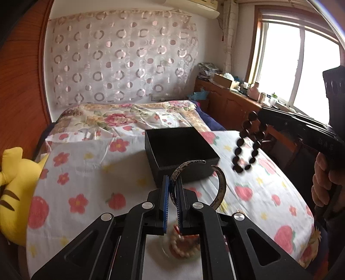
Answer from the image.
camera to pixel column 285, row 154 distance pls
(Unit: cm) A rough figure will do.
Depth: 115 cm.
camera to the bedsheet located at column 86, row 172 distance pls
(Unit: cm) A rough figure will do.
Depth: 24 cm.
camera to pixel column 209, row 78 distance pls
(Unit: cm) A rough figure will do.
Depth: 186 cm.
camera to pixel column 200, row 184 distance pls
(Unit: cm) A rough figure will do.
Depth: 27 cm.
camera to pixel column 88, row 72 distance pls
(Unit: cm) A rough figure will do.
Depth: 138 cm.
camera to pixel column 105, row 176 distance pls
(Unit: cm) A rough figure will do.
Depth: 25 cm.
